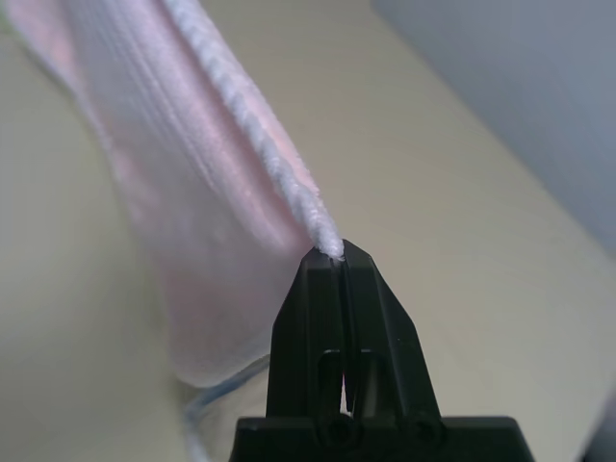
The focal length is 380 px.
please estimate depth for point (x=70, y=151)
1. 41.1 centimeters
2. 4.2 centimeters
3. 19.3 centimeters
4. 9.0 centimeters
1
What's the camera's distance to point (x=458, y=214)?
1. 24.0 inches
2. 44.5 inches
1
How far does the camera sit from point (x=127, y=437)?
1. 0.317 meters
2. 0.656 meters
1
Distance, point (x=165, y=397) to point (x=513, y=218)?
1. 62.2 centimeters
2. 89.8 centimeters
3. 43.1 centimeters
1
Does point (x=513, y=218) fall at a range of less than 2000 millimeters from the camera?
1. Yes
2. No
1
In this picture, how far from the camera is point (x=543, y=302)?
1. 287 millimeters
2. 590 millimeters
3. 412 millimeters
2
